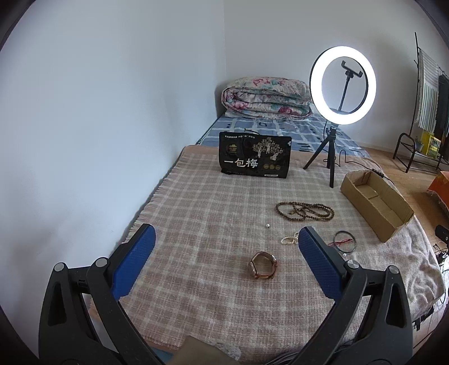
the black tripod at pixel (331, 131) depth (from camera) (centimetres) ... 48.4
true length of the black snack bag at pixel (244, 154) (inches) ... 9.2
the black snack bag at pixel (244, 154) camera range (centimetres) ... 56.0
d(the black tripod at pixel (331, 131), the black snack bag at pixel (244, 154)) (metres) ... 0.311
